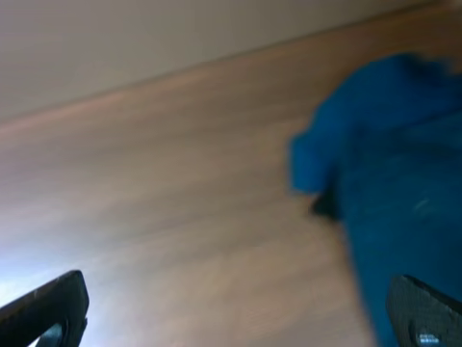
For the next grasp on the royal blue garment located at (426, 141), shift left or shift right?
right
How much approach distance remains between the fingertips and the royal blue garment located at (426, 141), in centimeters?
31.7
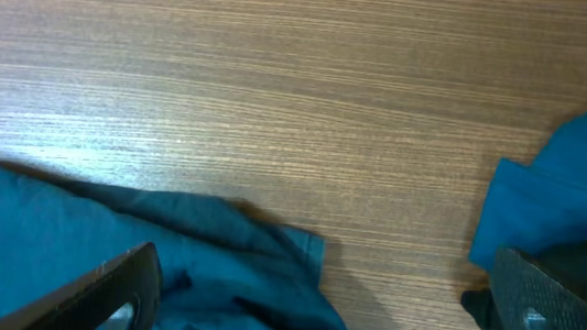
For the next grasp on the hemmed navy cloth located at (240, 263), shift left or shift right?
left
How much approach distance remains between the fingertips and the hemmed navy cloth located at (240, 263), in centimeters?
10.1
